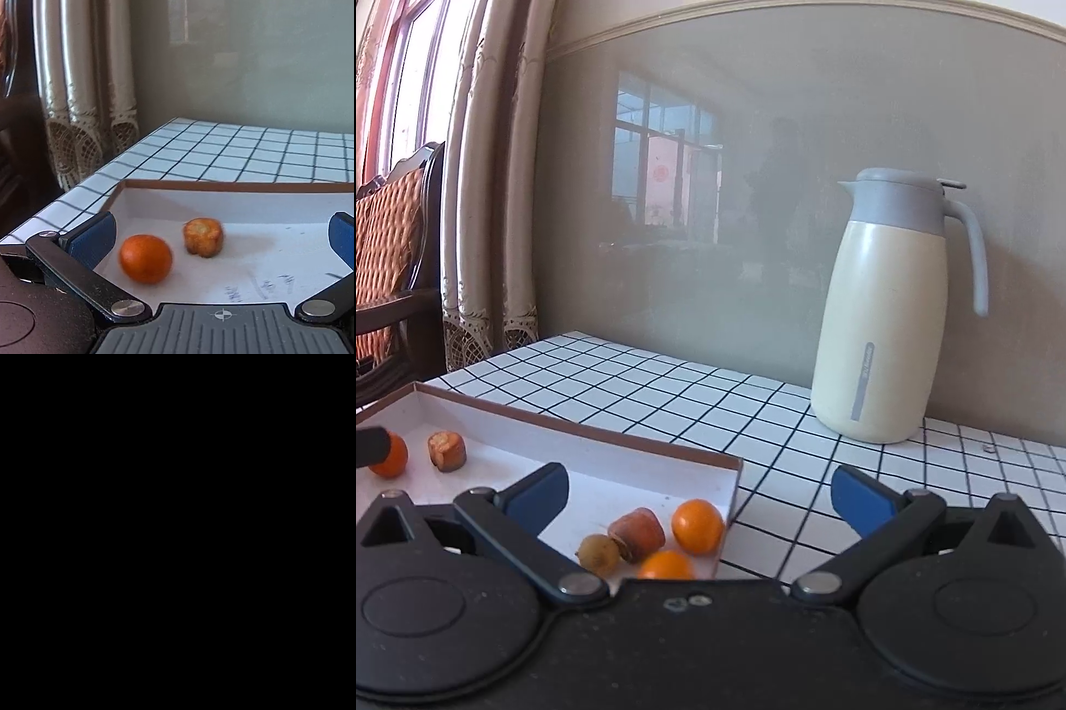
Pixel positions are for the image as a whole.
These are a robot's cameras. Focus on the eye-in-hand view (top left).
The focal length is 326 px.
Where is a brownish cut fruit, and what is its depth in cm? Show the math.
Position in the image: (203, 236)
Opposite edges: (201, 217), (206, 258)
Span in pixels = √((206 − 201)² + (258 − 217)²) = 41 px
Physical span ≈ 3.7 cm
Distance = focal length × physical span / span in pixels = 326 × 3.7 / 41 = 29.4 cm
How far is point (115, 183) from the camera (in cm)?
40.8
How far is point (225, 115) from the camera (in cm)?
66.9
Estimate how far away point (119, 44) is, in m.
0.604
